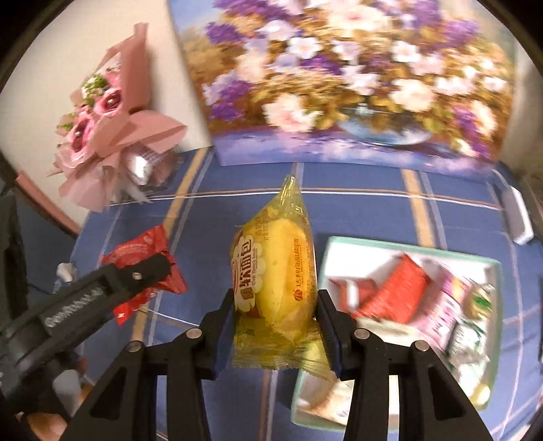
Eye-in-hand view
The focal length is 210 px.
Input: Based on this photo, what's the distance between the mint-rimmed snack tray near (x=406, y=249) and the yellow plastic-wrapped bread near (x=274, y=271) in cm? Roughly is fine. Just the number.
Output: 22
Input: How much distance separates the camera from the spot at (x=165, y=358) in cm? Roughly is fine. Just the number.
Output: 6
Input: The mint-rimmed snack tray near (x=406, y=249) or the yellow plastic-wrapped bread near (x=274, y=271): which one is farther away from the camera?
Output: mint-rimmed snack tray
